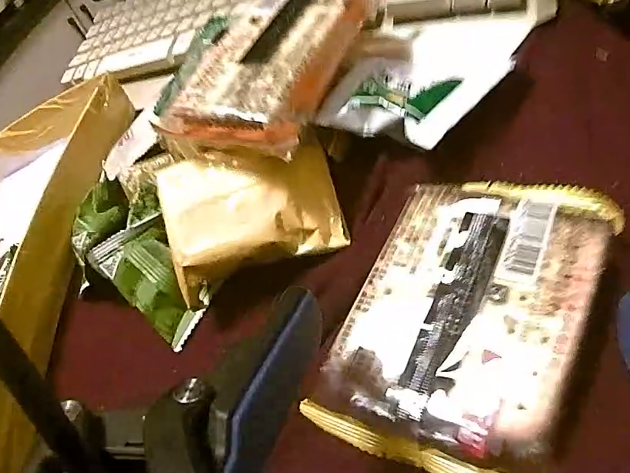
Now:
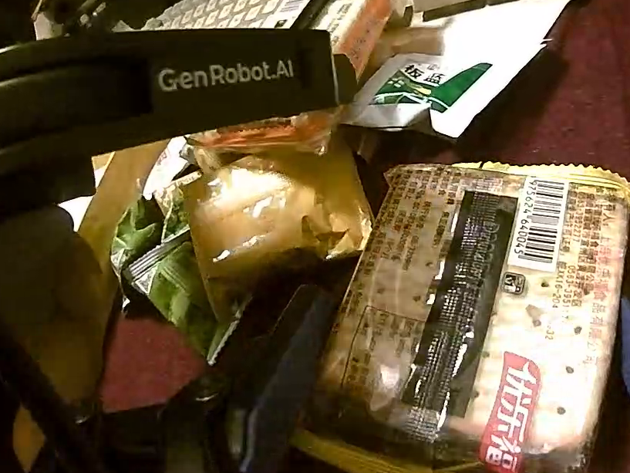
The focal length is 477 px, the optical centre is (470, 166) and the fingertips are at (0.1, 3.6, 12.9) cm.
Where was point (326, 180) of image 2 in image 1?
[299, 177]
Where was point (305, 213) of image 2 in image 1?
[279, 209]
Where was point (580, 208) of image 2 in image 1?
[563, 230]
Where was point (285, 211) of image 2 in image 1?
[260, 205]
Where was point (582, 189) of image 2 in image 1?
[568, 212]
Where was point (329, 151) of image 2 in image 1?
[299, 153]
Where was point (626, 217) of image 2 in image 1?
[605, 240]
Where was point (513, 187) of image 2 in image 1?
[509, 207]
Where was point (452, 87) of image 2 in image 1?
[426, 99]
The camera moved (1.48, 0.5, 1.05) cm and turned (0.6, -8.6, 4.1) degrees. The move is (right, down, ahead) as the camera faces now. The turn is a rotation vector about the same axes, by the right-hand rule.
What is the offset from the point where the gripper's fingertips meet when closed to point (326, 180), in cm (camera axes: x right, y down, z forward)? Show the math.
Same point in image 1: (299, 177)
Lens distortion: small
With the camera's turn undone = (299, 177) rotated by (-0.6, 8.6, -4.1) degrees = (377, 191)
Parallax in x = 377 − 326 = 51 px
Pixels from centre = 377 − 470 = -93 px
Depth = (focal length × move right − pixels from centre × move ahead) / parallax = (477 × 1.48 − (-93) × 1.05) / 51 = (705.96 − (-97.65)) / 51 = 803.61 / 51 = 15.8 cm
Right of the camera = (x − centre x) × depth / focal length = (326 − 470) × 15.8 / 477 = -4.8 cm
Down from the camera = (y − centre y) × depth / focal length = (180 − 166) × 15.8 / 477 = 0.5 cm
From the fingertips = (right, down, depth) − fingertips = (-4.8, 0.5, 15.8) − (0.1, 3.6, 12.9) = (-4.9, -3.1, 2.9) cm
Between the fingers? no
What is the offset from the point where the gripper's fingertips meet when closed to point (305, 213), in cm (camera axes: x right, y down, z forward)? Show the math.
Same point in image 1: (279, 209)
Lens distortion: small
With the camera's turn undone = (279, 209) rotated by (-0.6, 8.6, -4.1) degrees = (361, 222)
Parallax in x = 361 − 305 = 56 px
Pixels from centre = 361 − 470 = -109 px
Depth = (focal length × move right − pixels from centre × move ahead) / parallax = (477 × 1.48 − (-109) × 1.05) / 56 = (705.96 − (-114.45)) / 56 = 820.41 / 56 = 14.7 cm
Right of the camera ≈ -5.3 cm
Down from the camera ≈ 1.5 cm
From the fingertips = (right, down, depth) − fingertips = (-5.3, 1.5, 14.7) − (0.1, 3.6, 12.9) = (-5.4, -2.1, 1.8) cm
Between the fingers? no
